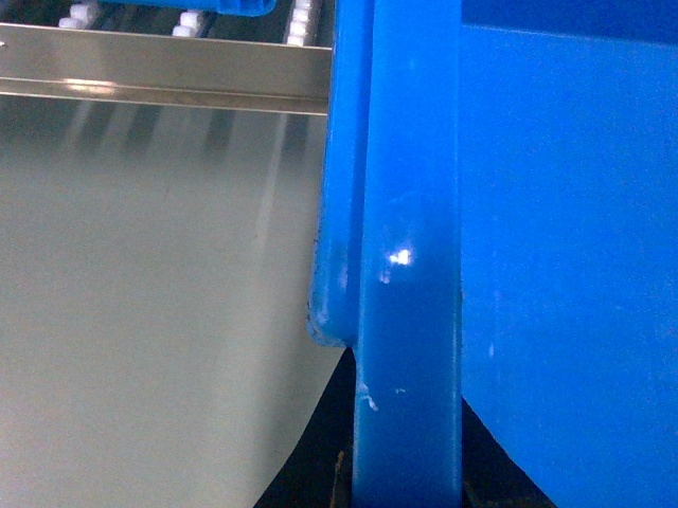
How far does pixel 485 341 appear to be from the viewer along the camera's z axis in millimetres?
222

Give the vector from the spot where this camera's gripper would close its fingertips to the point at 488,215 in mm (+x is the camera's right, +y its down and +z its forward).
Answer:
(69, -49, 139)

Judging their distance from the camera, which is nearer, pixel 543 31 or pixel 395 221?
pixel 395 221

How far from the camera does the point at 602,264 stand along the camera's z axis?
9.29 inches

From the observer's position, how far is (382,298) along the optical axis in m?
0.065

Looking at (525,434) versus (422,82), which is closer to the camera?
(422,82)

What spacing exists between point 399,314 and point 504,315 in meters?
0.179

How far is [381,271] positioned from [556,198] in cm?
21.4

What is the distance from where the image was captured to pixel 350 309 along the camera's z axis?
72 millimetres

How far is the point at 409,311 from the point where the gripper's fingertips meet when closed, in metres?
0.038

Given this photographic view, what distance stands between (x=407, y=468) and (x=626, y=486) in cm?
21.4

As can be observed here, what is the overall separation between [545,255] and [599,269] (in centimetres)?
3.1

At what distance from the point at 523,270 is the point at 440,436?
19.0 cm

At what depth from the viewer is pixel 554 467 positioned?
0.696ft

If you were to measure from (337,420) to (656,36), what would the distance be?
0.312 meters

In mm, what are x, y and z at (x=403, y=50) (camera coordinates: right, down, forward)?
(9, -36, 72)

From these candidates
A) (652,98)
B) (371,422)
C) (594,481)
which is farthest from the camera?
(652,98)

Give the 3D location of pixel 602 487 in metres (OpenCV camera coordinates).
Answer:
(0.125, 0.112, 0.211)

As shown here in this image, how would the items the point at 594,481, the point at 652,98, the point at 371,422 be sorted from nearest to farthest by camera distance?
the point at 371,422 < the point at 594,481 < the point at 652,98

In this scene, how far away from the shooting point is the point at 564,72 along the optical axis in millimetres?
255

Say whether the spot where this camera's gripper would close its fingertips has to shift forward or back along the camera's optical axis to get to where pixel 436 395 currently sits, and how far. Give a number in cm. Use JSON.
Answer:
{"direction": "back", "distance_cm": 3.7}

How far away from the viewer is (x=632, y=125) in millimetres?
252

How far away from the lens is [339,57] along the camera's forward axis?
0.255ft

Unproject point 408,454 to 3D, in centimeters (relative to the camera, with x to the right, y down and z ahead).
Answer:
(0.8, 2.8, 6.2)

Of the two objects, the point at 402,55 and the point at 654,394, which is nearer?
the point at 402,55

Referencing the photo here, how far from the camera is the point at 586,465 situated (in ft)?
0.696

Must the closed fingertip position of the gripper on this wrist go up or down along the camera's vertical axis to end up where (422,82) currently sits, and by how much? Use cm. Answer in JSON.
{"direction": "up", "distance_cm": 5.2}
